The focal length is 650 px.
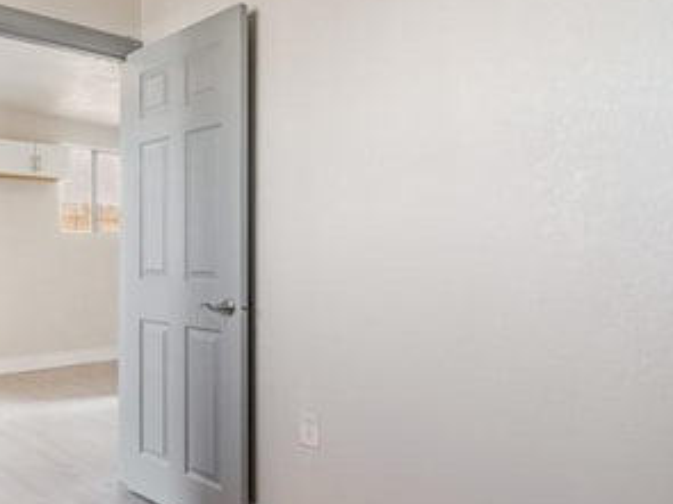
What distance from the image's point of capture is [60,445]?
350 centimetres

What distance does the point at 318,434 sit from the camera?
230 cm

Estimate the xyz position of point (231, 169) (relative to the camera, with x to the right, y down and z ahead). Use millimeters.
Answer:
(-402, -307, 2389)

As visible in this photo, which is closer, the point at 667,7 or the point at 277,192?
the point at 667,7

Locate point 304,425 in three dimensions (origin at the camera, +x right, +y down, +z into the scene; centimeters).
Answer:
(-13, 61, 233)

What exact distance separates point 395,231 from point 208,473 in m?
1.23

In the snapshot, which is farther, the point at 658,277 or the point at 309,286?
the point at 309,286

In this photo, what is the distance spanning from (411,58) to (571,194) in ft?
2.05

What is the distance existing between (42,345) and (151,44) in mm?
4182

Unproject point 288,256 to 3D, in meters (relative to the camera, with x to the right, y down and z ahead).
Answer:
(-0.19, 0.02, 2.36)

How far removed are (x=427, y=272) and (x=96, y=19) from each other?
6.10 ft

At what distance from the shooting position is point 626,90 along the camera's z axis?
1717 mm

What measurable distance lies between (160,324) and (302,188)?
0.92 meters

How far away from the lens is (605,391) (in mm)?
1759

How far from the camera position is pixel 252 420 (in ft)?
8.11

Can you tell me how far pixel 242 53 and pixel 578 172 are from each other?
1.20m

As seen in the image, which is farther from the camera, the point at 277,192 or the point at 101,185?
the point at 101,185

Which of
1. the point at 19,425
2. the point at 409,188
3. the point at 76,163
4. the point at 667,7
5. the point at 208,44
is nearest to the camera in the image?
the point at 667,7

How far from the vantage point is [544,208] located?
1836mm

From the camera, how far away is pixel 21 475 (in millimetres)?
2979

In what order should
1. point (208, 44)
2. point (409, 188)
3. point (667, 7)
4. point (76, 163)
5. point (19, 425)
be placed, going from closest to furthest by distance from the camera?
point (667, 7), point (409, 188), point (208, 44), point (19, 425), point (76, 163)

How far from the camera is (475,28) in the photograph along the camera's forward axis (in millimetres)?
1946

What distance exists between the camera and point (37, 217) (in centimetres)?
583
